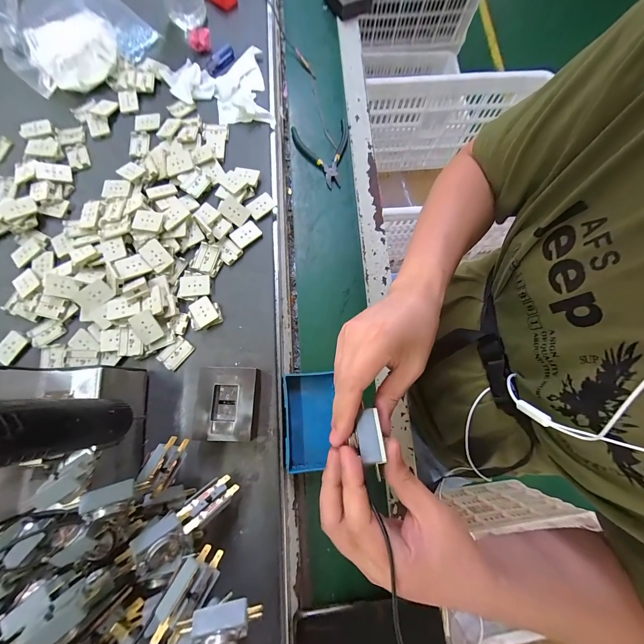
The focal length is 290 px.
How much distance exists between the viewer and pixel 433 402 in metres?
0.42

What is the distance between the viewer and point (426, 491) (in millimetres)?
202

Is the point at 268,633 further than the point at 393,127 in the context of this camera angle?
No

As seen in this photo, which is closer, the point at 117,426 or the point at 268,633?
the point at 117,426

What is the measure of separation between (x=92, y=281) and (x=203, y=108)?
314 millimetres

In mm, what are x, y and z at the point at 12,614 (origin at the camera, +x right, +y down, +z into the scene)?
(-233, 221, 215)

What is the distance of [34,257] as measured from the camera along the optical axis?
14.74 inches

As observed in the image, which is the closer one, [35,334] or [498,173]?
[498,173]

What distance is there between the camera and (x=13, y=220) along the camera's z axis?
37.3cm

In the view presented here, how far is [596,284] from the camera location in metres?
0.21

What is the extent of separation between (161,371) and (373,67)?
133.7 centimetres

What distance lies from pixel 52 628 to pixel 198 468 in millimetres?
147

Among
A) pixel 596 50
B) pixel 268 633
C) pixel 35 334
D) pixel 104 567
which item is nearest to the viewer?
pixel 596 50

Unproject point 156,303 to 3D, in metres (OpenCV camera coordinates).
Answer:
(-0.204, -0.022, 0.351)

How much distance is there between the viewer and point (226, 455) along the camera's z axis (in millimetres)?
331

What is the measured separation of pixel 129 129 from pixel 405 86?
1.980 ft

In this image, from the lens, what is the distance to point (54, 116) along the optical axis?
1.370ft

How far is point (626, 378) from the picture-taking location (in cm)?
19.3

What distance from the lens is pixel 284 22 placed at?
0.50 meters

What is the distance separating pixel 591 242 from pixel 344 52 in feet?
1.76

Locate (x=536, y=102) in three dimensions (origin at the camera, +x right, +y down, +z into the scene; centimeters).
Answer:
(18.9, -19.3, 25.1)

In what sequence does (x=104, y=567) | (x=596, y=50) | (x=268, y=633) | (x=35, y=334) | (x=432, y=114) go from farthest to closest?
(x=432, y=114) > (x=35, y=334) > (x=268, y=633) > (x=104, y=567) > (x=596, y=50)

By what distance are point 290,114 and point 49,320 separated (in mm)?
466
